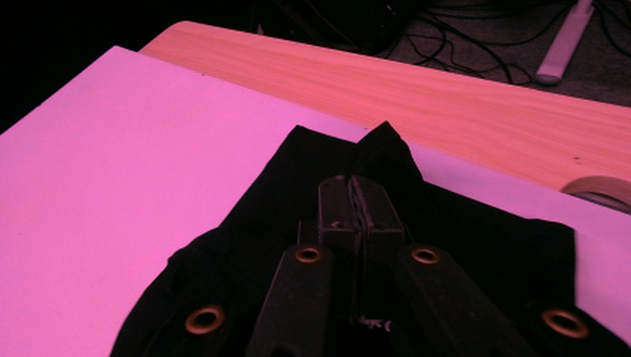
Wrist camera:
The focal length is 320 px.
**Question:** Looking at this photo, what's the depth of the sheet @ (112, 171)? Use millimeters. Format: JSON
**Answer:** {"value_mm": 288}

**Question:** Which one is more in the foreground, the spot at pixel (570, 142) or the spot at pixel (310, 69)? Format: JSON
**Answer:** {"value": "spot at pixel (570, 142)"}

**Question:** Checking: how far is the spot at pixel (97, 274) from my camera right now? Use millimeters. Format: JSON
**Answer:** {"value_mm": 225}

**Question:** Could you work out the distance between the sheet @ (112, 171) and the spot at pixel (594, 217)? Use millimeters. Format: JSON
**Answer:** {"value_mm": 347}

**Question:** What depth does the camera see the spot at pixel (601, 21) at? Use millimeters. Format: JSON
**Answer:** {"value_mm": 1111}

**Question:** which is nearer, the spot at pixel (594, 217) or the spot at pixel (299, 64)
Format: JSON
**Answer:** {"value": "spot at pixel (594, 217)"}

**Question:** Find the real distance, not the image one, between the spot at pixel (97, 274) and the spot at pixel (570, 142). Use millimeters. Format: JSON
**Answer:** {"value_mm": 333}

